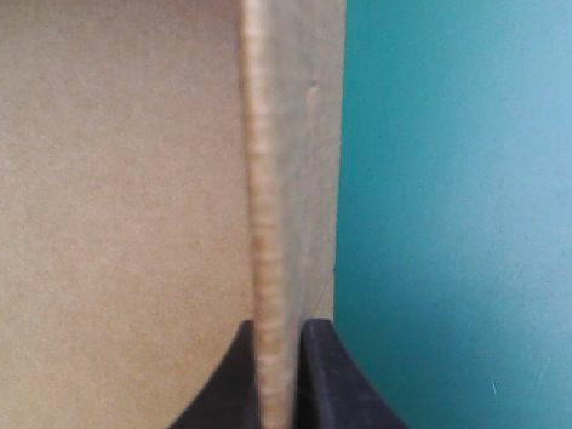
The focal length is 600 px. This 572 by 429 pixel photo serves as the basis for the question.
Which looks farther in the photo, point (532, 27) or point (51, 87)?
point (532, 27)

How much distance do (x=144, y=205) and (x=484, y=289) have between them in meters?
0.254

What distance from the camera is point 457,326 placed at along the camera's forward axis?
0.376 m

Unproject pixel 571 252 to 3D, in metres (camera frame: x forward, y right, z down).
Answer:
(0.362, 0.170, 0.023)

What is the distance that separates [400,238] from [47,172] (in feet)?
0.857

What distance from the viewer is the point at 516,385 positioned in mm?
354

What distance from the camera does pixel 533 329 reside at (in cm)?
35.9

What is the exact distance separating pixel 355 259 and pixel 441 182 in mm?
78

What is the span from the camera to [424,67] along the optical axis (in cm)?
43.1

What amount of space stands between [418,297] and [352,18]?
8.72 inches

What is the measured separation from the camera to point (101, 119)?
189 millimetres

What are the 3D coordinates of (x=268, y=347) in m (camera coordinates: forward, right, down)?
(0.094, -0.003, 0.021)

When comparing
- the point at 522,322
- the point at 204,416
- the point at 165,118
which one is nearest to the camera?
the point at 204,416

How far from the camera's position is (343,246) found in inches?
16.46

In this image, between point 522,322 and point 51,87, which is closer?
point 51,87

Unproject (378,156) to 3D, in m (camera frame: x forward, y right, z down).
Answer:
(0.427, 0.066, -0.041)

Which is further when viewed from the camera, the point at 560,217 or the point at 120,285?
the point at 560,217

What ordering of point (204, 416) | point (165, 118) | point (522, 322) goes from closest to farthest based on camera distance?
point (204, 416)
point (165, 118)
point (522, 322)

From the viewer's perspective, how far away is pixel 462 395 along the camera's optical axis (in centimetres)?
36.4

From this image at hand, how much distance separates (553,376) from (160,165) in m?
0.273

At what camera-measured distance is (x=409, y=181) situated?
0.413 m

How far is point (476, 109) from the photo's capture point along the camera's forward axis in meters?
0.408

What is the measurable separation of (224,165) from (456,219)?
0.248 metres
